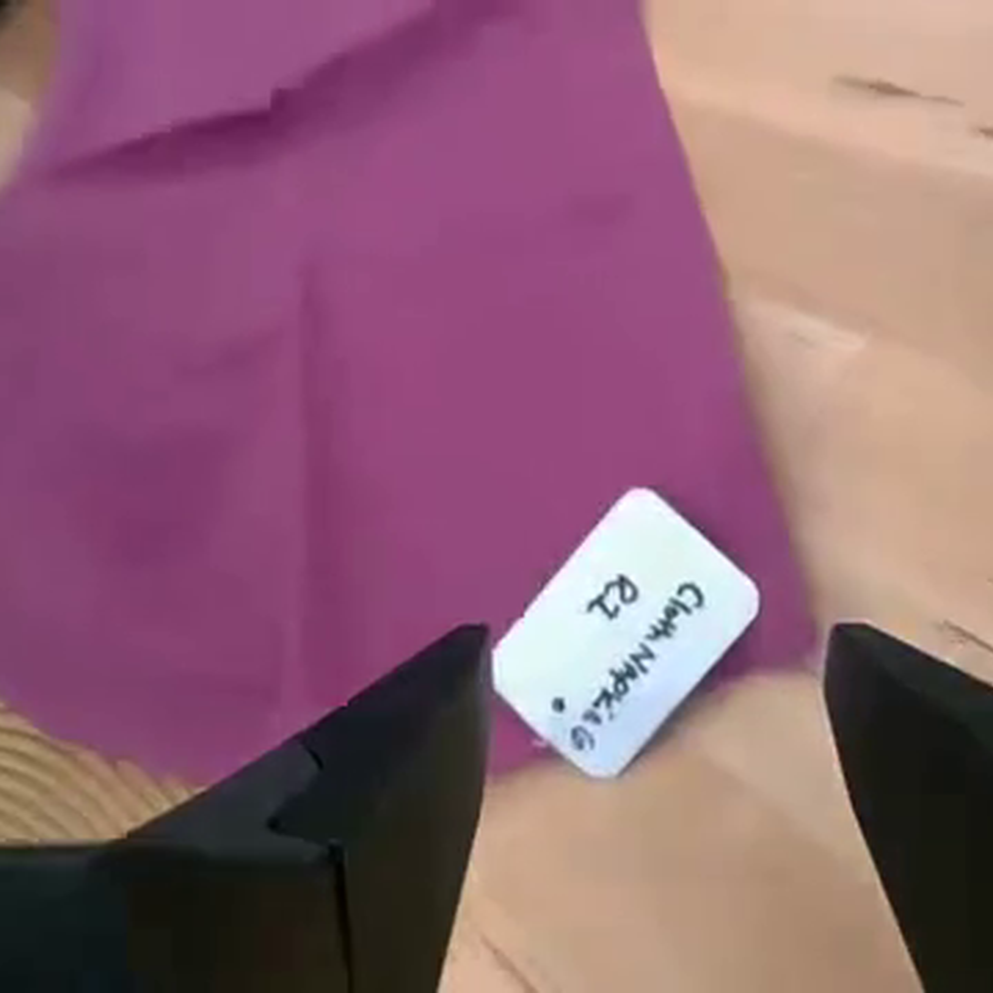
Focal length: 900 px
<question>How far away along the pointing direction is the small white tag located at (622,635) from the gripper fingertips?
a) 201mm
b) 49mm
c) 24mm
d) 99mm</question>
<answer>b</answer>
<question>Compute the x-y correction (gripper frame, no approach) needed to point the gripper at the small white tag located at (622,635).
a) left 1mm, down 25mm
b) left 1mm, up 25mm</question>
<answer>a</answer>
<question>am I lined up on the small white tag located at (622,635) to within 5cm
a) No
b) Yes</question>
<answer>b</answer>
